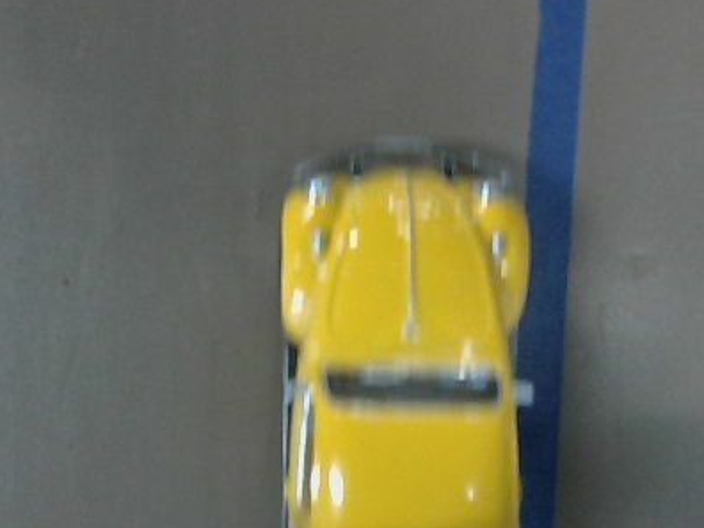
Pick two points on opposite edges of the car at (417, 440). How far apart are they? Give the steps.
Actual size ≈ 4.1 cm
Endpoints: (284, 439), (515, 442)
Size in the image = sqrt((515 - 284)^2 + (442 - 439)^2) = 231 px
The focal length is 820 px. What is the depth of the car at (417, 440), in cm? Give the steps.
Distance from the camera = focal length * actual size / size in the image = 820 * 4.1 / 231 = 14.6 cm
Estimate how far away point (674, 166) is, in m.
0.18
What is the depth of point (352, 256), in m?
0.15
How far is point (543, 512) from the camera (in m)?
0.18
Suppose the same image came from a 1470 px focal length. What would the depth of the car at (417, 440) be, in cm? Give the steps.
Distance from the camera = focal length * actual size / size in the image = 1470 * 4.1 / 231 = 26.1 cm
